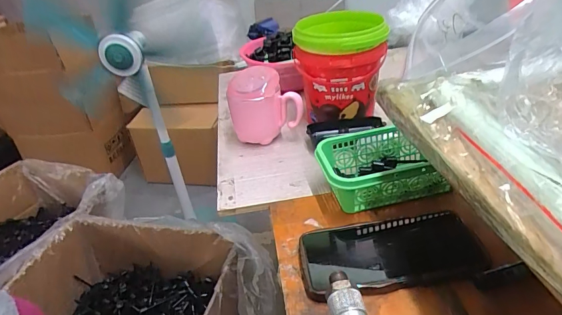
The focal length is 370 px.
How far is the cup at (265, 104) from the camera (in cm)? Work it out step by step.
Edge pixels: (265, 66), (265, 144)
True size ≈ 12.0 cm
Size in pixels = 144 - 66 = 78 px
Distance = focal length * true size / size in pixels = 370 * 12.0 / 78 = 56.9 cm
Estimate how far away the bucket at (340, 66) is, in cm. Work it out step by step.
Edge pixels: (340, 10), (340, 119)
True size ≈ 16.8 cm
Size in pixels = 119 - 10 = 109 px
Distance = focal length * true size / size in pixels = 370 * 16.8 / 109 = 57.0 cm
